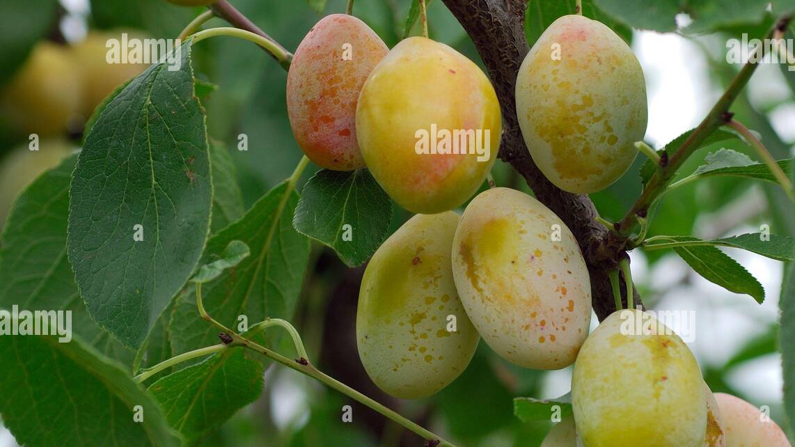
Q1. Next, the distance between the orange-blushed plum at (639, 403) and the speckled plum at (414, 311). A rough figure will do. Spell it out.
A1. three inches

Q2. Depth reading at point (617, 257)? A rough figure will do. Spell it out.
A2. sixteen inches

Q3. Please tell me the depth of the speckled plum at (414, 311) as seen from the camera. A rough figure will do. Spell it out.
A3. sixteen inches

Q4. how far away is the orange-blushed plum at (639, 403) from the camera in this shot
A rough figure will do. Spell it out.
A4. fourteen inches

Q5. What's the camera's distance to point (649, 390)? A rough figure will do. Spell it out.
A5. fourteen inches

Q6. 6 inches: is point (677, 378) farther than that from the camera?
A6. yep

Q7. Checking: how far is point (398, 136) from my camera right now? A rough figure will do. Spell it out.
A7. fifteen inches

Q8. Judging from the image, how far is point (617, 257) from point (398, 136)? A rough figure will do. Spell it out.
A8. three inches

